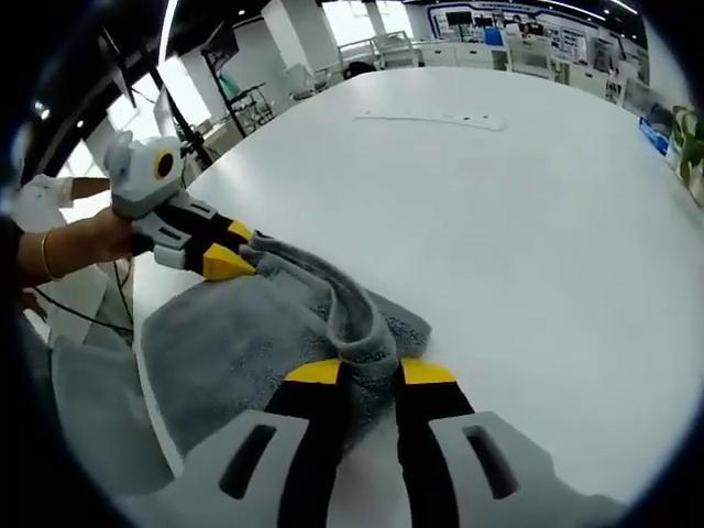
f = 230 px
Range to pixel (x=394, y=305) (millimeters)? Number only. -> 132
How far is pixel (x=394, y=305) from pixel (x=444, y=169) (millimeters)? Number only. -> 168
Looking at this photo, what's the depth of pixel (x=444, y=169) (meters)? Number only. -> 0.227
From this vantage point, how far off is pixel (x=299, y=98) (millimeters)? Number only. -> 2614
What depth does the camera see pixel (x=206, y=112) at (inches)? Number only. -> 119.5
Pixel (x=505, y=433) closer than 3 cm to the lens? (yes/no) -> no
